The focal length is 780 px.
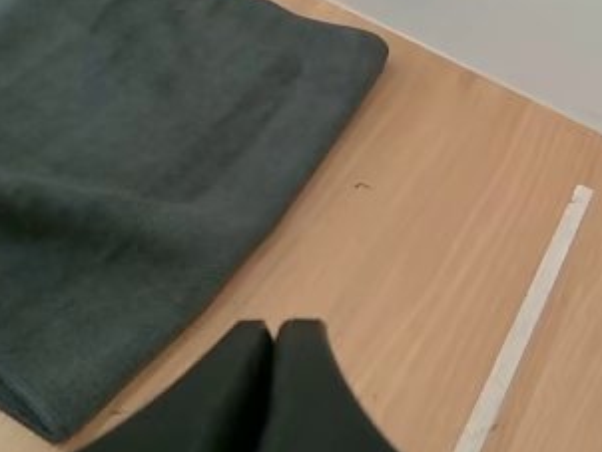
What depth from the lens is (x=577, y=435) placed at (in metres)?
0.41

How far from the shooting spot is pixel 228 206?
471mm

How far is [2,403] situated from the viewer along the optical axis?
0.39 meters

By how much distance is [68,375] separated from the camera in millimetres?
401

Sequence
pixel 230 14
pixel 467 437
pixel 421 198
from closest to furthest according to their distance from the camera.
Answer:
pixel 467 437 → pixel 421 198 → pixel 230 14

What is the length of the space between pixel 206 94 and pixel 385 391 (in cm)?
23.2

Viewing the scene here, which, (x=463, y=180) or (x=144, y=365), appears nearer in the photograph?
(x=144, y=365)

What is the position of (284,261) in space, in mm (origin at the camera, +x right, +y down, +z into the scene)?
(-9, 20, 456)

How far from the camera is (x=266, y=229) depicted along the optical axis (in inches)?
18.30

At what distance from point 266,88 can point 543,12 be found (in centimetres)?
19.6

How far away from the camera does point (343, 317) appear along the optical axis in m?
0.44

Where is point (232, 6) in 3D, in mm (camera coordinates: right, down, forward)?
(-52, -166, 578)

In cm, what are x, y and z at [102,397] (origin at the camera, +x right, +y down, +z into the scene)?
(-9.6, 8.3, 39.7)

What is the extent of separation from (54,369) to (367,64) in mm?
289

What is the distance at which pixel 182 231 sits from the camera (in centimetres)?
45.7

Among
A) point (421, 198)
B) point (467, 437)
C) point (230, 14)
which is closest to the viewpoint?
point (467, 437)

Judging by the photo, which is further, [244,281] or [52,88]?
[52,88]

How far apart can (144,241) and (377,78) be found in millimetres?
211

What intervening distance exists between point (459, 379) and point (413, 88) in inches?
8.80

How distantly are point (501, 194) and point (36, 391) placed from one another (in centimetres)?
29.8

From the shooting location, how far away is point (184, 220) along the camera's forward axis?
18.19 inches

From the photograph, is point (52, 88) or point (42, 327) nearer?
point (42, 327)

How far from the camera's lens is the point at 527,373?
430mm
